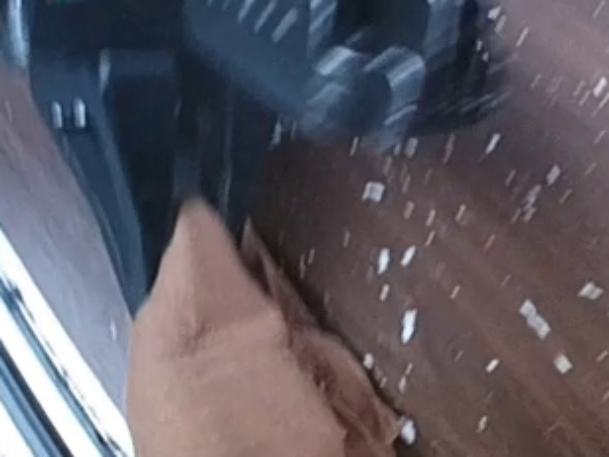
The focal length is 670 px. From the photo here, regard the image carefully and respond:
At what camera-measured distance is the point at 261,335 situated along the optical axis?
16.8 cm

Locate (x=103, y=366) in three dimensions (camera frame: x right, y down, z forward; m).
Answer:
(-0.065, 0.047, 0.213)

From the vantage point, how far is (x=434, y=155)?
0.231 m

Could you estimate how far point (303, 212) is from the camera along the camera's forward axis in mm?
227

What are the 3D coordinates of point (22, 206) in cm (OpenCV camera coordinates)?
(-10.5, -0.7, 23.6)

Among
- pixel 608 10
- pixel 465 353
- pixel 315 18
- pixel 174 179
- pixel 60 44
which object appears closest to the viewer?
pixel 315 18

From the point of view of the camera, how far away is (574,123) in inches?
9.07

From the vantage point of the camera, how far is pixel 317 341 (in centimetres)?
20.7

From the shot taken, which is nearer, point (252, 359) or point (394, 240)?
point (252, 359)

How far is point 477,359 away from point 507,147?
0.245ft

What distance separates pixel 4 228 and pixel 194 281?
0.361 feet

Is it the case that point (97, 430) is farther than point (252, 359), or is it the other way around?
point (97, 430)

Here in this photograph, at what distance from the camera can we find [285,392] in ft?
0.514

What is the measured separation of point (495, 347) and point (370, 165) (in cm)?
7.5

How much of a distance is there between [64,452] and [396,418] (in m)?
0.108

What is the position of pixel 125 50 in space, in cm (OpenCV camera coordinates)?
(-4.0, -4.0, 14.4)

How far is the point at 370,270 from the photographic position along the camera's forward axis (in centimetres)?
21.9

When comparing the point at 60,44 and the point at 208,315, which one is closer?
the point at 60,44

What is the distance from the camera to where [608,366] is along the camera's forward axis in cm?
20.1

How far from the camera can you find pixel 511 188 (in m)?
0.224

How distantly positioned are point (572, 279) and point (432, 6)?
6.04 inches

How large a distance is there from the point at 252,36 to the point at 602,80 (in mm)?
185

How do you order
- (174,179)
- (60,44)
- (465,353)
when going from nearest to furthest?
(60,44), (174,179), (465,353)
